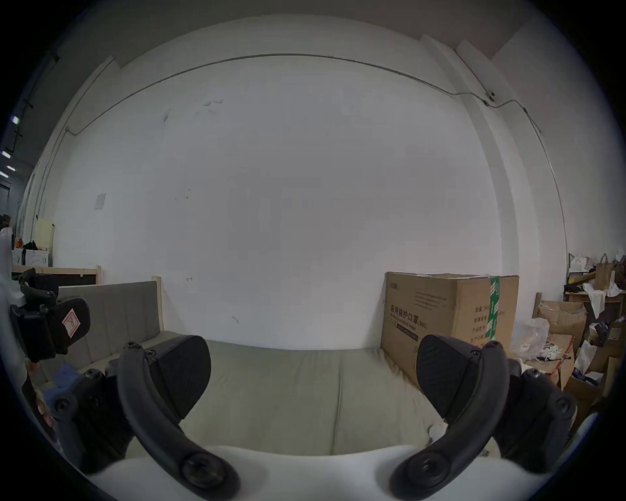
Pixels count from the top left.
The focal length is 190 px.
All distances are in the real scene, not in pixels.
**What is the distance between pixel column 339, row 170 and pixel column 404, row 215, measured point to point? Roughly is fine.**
About 0.52 meters

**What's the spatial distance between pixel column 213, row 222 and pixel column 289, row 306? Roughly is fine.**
About 0.70 meters

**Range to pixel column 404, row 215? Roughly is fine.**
About 1.12 meters

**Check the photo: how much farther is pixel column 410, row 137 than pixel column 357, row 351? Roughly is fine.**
About 0.17 meters

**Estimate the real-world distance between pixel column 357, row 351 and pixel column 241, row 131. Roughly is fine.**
About 1.69 meters

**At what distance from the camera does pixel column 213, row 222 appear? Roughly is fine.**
About 1.06 meters

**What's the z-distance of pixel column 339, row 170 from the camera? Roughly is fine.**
About 1.13 meters

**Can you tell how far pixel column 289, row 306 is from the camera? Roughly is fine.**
About 1.05 meters

